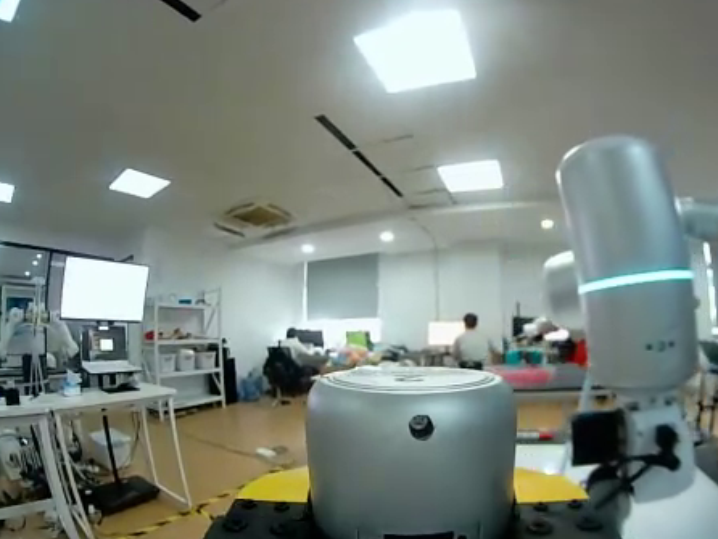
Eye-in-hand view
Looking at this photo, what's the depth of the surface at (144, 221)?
I'd estimate 414.9 centimetres.
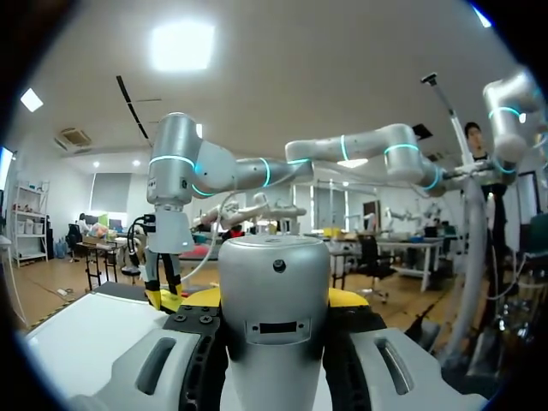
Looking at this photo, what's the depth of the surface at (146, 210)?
I'd estimate 382.2 centimetres.
